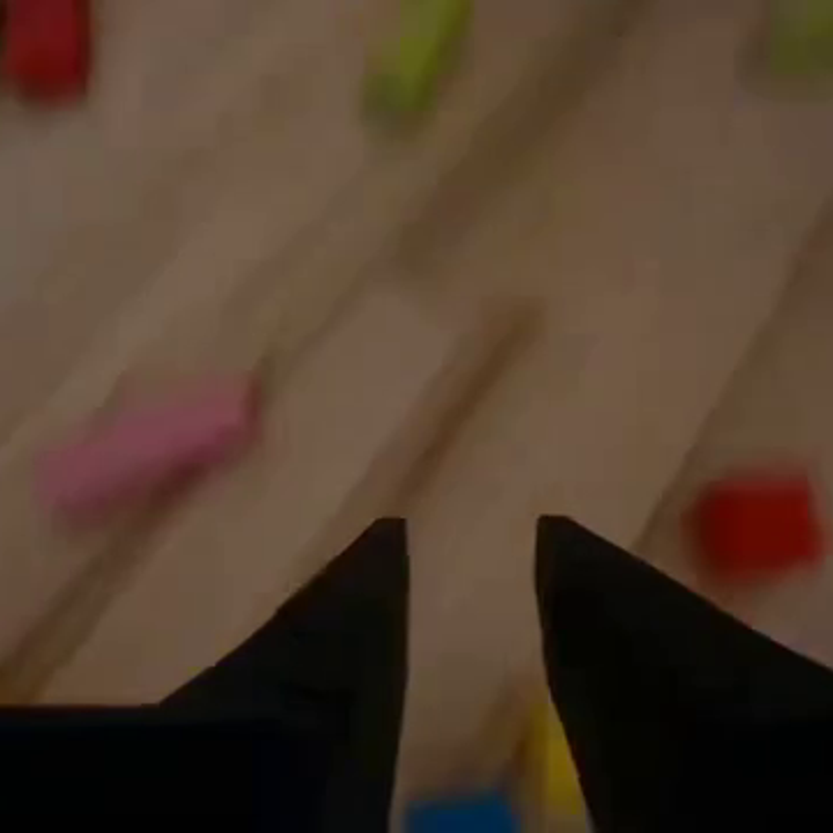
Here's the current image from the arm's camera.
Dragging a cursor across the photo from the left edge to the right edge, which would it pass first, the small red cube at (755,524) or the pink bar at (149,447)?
the pink bar
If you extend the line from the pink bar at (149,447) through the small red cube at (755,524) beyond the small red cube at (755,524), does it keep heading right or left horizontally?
right
